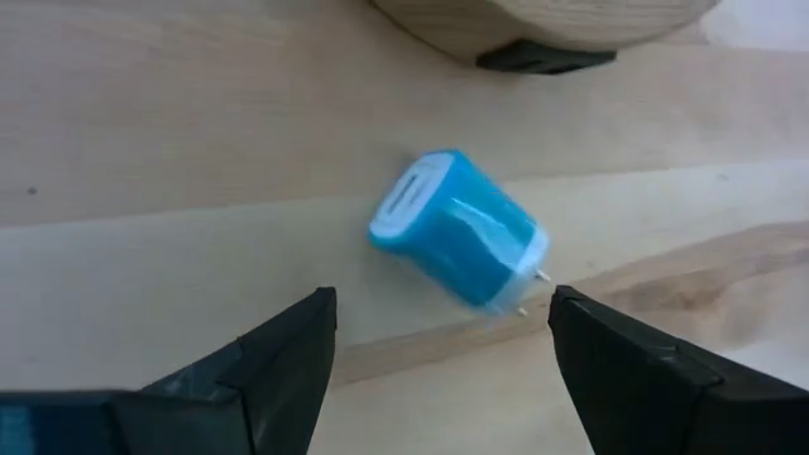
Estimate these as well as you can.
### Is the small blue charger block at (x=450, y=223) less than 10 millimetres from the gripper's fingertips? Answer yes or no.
No

